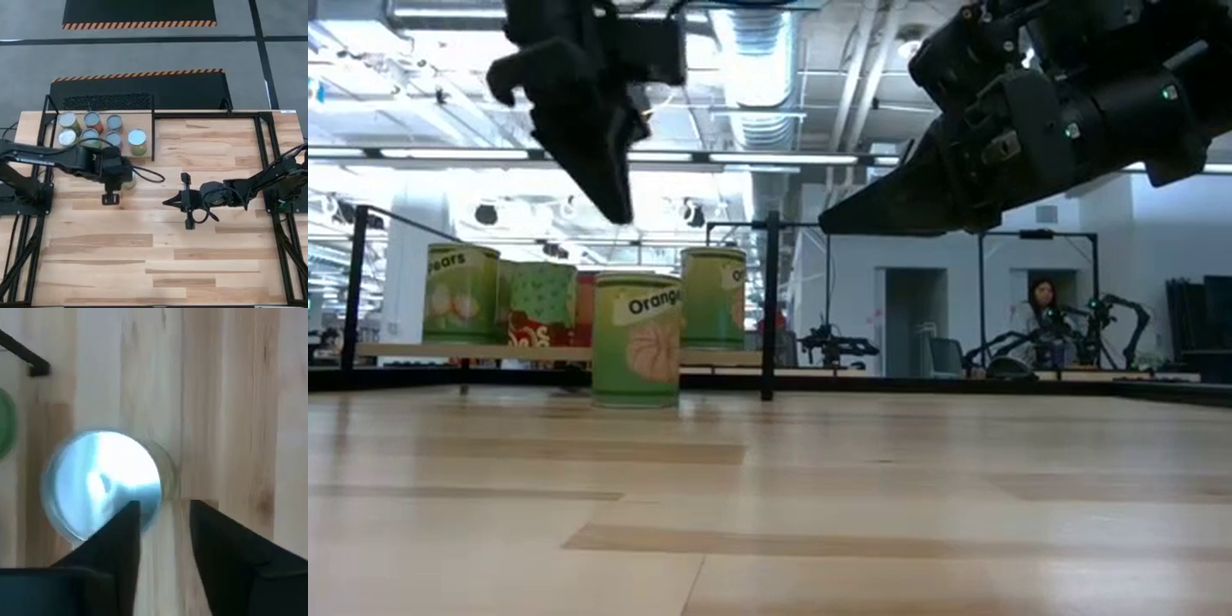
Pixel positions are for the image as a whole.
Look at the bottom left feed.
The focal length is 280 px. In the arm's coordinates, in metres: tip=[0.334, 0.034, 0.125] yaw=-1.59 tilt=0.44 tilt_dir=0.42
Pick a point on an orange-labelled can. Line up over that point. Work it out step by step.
Orange-labelled can: pixel (105, 482)
Spot straight below the gripper: (181, 494)
Offset right in the image ≈ -0.034 m
Offset up in the image ≈ 0.011 m
Image right, in the arm's axes = (cos(yaw), sin(yaw)) = (cos(-1.59), sin(-1.59)) = (-0.019, -1.000)
Image up, in the arm's axes = (-sin(yaw), cos(yaw)) = (1.000, -0.019)
Move = offset right × image right + offset up × image up = -0.034 × (-0.019, -1.000) + 0.011 × (1.000, -0.019) = (0.012, 0.034) m
Target = tip + move = (0.334, 0.034) + (0.012, 0.034) = (0.346, 0.068) m
Distance to move = √(0.012² + 0.034²) = 0.036 m
Lined up to begin with (within 0.02 m)? 0.036 ≥ 0.02, so no
